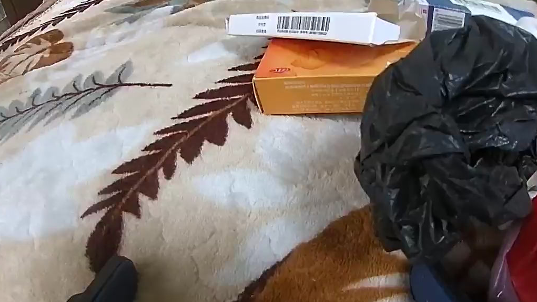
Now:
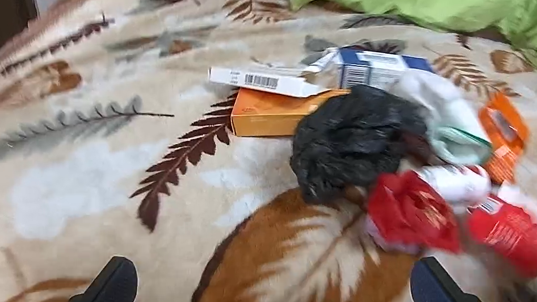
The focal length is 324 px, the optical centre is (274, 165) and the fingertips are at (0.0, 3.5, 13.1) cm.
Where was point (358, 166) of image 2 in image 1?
[500, 180]
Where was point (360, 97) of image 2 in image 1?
[492, 35]
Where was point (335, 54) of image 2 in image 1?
out of view
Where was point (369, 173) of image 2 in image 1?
[518, 195]
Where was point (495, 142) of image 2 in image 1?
out of view
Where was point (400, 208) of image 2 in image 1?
out of view
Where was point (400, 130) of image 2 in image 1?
out of view
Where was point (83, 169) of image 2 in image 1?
[35, 167]
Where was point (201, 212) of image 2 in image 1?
[184, 254]
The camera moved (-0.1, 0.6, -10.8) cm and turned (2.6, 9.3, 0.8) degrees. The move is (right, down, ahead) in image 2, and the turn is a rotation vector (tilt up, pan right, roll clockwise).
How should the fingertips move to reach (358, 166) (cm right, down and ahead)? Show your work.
Same point in image 1: (500, 180)
Lens distortion: too large to triangulate
Estimated depth ≈ 18.7 cm
Right of the camera ≈ 5.0 cm
Down from the camera ≈ 0.1 cm
Offset = (right, down, depth) − fingertips = (5.0, 0.1, 18.7) − (0.0, 3.5, 13.1) = (5.0, -3.4, 5.6) cm
Between the fingers? no
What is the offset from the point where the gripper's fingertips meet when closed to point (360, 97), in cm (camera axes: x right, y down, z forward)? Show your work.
Same point in image 1: (492, 35)
Lens distortion: too large to triangulate
Estimated depth ≈ 19.5 cm
Right of the camera ≈ 5.4 cm
Down from the camera ≈ -4.3 cm
Offset = (right, down, depth) − fingertips = (5.4, -4.3, 19.5) − (0.0, 3.5, 13.1) = (5.4, -7.8, 6.4) cm
Between the fingers? no
